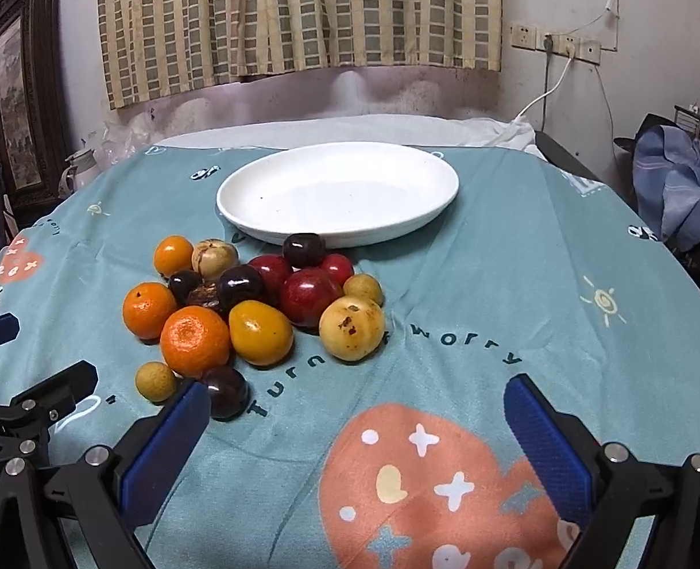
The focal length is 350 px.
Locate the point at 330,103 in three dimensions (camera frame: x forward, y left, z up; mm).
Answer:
(1096, 70, 619)

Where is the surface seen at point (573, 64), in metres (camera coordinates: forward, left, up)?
(0.846, -0.755, 0.745)

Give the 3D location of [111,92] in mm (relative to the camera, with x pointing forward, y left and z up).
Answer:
(1022, 970, 765)

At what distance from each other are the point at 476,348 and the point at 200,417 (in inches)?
6.22

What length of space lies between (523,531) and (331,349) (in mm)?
143

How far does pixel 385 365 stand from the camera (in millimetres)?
202

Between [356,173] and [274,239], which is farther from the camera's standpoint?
[356,173]

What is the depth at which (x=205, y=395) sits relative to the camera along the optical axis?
0.105 metres

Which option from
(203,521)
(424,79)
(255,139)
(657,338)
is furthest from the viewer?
(424,79)

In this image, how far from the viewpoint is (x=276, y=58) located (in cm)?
86.9

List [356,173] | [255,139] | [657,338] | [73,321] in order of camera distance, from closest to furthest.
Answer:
[657,338] → [73,321] → [356,173] → [255,139]

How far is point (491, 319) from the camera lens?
0.214m

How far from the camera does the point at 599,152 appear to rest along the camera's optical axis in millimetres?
996

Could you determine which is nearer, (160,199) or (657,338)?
(657,338)

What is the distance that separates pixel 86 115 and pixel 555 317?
185.8 centimetres

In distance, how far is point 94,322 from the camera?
0.823 feet

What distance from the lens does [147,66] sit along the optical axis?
3.134ft

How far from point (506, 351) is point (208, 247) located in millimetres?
238

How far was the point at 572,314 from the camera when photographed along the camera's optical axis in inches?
7.72

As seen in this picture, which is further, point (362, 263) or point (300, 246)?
point (362, 263)

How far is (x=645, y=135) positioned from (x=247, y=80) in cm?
124.7

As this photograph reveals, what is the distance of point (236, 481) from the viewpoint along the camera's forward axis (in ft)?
0.482

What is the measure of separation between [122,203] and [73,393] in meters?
0.426
